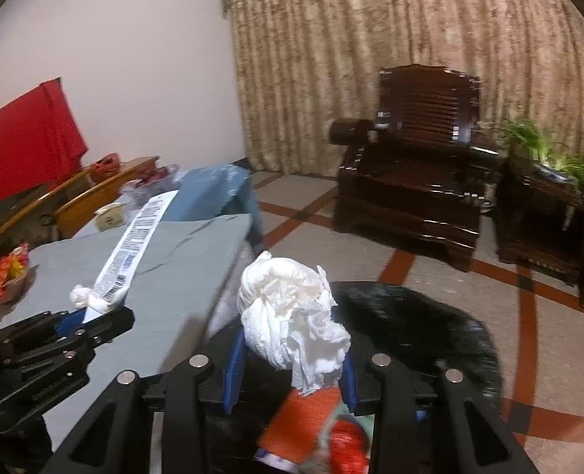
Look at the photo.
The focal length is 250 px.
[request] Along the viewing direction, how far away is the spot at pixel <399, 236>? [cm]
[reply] 132.0
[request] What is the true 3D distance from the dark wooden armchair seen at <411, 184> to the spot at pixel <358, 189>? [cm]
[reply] 27.8
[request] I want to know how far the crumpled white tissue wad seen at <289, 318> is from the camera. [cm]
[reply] 9.6
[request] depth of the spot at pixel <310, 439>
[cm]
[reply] 23.6
